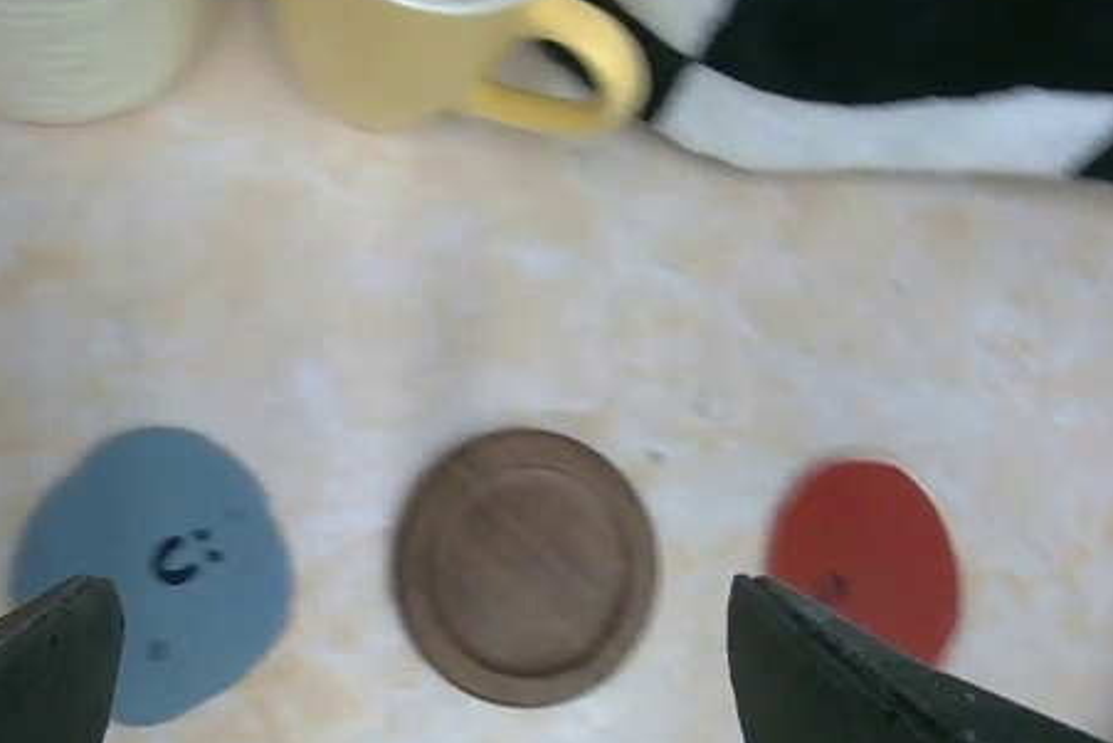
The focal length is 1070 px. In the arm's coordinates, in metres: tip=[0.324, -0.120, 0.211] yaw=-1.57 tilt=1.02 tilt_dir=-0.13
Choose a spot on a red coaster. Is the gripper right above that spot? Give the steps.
Red coaster: pixel (862, 549)
Where the gripper would land: (294, 601)
Error right in the picture ≈ 0.200 m
Error up in the picture ≈ 0.019 m
Picture right, in the arm's axes = (cos(yaw), sin(yaw)) = (cos(-1.57), sin(-1.57)) = (0.001, -1.000)
Picture up, in the arm's axes = (-sin(yaw), cos(yaw)) = (1.000, 0.001)
Move = error right × picture right + error up × picture up = 0.200 × (0.001, -1.000) + 0.019 × (1.000, 0.001) = (0.019, -0.200) m
New position = tip + move = (0.324, -0.120) + (0.019, -0.200) = (0.343, -0.320) m
Length of the move = √(0.019² + (-0.200)²) = 0.201 m
Lined up (within 0.02 m)? 0.201 ≥ 0.02, so no
